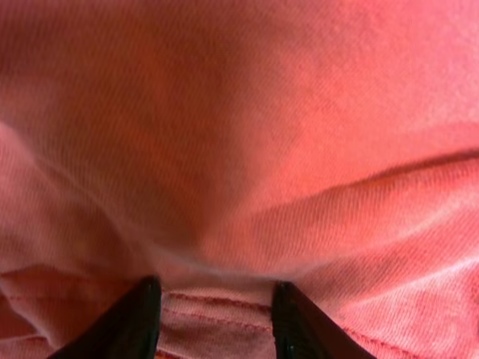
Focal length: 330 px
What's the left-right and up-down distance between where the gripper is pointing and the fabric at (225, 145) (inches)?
0.1 to the right / 1.8 up
